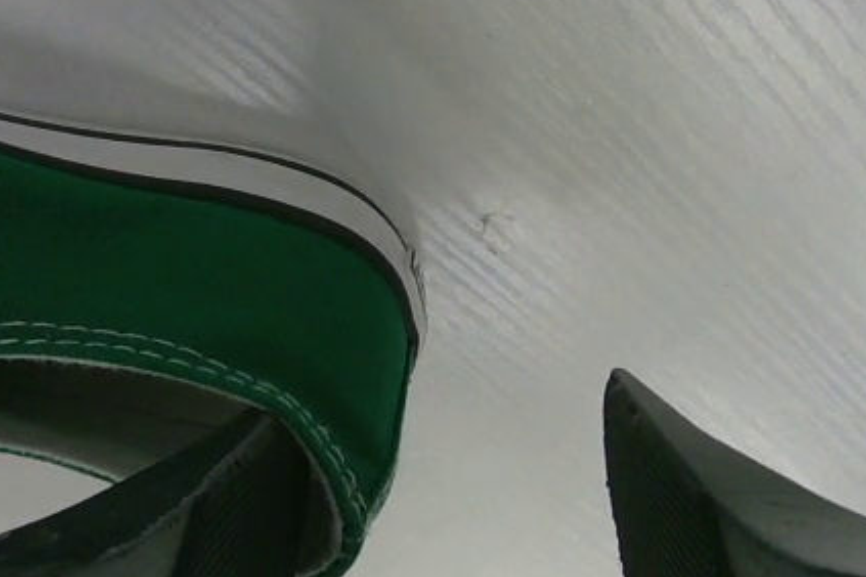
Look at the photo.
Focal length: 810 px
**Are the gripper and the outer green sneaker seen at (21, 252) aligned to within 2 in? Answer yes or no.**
No

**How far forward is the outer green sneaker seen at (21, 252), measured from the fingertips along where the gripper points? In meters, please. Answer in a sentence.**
The remaining forward travel before the fingers are even with the outer green sneaker seen at (21, 252) is 0.008 m.

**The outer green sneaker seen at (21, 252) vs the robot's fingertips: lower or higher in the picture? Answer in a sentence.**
In the picture, the outer green sneaker seen at (21, 252) appears higher than the robot's fingertips.

